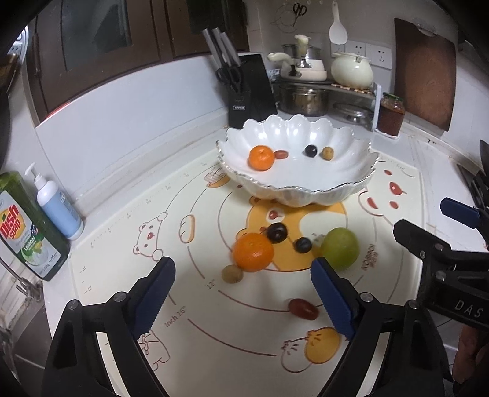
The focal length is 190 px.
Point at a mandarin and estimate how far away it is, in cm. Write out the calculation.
Pixel: (261, 157)
Edges: (248, 155), (274, 161)
Span in the image = sqrt((274 - 248)^2 + (161 - 155)^2) = 27 px
Real span: about 4.8 cm
Depth = focal length * real span / span in the image = 190 * 4.8 / 27 = 33.8 cm
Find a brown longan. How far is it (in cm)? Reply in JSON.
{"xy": [327, 152], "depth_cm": 33.9}
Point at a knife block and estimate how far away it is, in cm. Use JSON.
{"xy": [250, 88], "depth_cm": 44.3}
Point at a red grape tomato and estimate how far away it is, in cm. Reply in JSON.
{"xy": [302, 308], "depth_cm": 15.9}
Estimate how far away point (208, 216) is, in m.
0.29
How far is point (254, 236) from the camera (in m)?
0.21
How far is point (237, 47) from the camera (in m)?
0.53
